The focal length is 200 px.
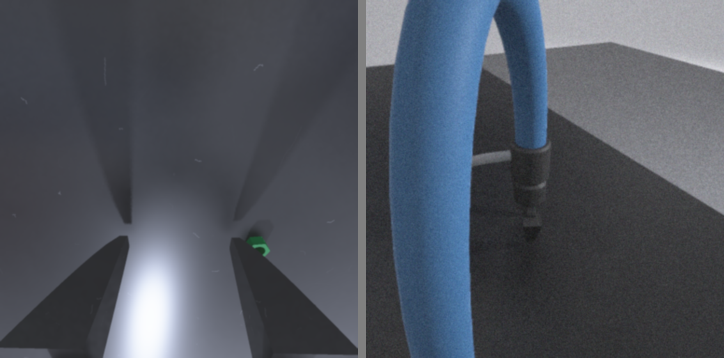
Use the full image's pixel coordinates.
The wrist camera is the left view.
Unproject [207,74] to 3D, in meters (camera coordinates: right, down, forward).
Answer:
(0.012, -0.044, 0.084)

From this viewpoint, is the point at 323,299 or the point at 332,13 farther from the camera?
the point at 323,299

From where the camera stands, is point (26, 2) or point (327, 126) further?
point (327, 126)

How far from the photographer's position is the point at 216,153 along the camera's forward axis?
0.332 ft

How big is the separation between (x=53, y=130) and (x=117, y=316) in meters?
0.165

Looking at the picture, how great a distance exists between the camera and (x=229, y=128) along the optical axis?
0.095 meters

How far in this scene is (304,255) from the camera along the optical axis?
0.456 ft

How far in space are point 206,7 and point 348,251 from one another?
16.8cm

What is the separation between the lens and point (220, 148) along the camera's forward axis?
0.100m

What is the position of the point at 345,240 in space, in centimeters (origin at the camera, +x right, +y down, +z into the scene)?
(11.1, 4.1, 13.2)

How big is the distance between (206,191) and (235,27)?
7.5cm

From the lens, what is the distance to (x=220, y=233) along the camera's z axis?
128mm

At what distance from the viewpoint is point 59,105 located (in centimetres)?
8.9

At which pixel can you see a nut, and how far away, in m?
(259, 243), 0.125 m

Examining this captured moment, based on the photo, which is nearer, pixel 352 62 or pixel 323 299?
pixel 352 62

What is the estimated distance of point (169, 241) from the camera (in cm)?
13.1

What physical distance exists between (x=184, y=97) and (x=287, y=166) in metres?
0.065

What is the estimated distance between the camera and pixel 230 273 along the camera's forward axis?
0.484 ft
